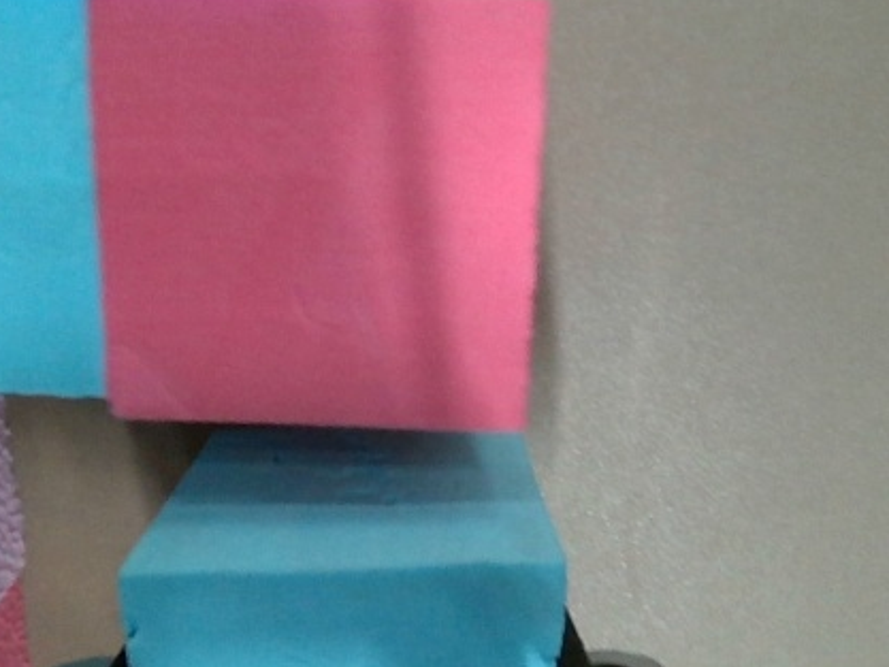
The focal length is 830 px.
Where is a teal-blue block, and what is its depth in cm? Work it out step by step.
Pixel: (344, 595)
Endpoints: (124, 617), (563, 617)
Apparent size = 563 - 124 = 439 px
Real size ~ 5.8 cm
Depth = focal length * real size / apparent size = 830 * 5.8 / 439 = 11.0 cm
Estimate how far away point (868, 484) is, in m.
0.184
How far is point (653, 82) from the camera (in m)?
0.165
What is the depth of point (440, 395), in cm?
11.0
